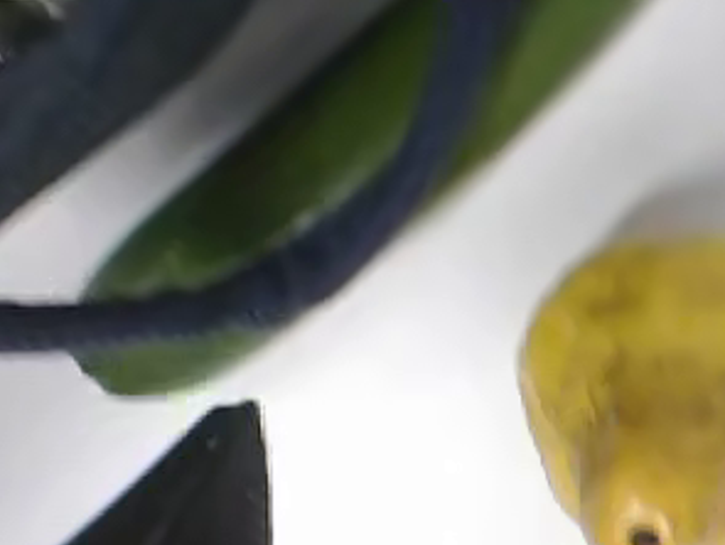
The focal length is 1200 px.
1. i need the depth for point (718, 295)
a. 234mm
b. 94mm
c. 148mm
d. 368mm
a
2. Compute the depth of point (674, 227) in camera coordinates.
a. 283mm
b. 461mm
a
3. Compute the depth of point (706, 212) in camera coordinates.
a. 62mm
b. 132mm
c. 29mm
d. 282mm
d
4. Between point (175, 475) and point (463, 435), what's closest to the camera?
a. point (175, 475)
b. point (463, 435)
a
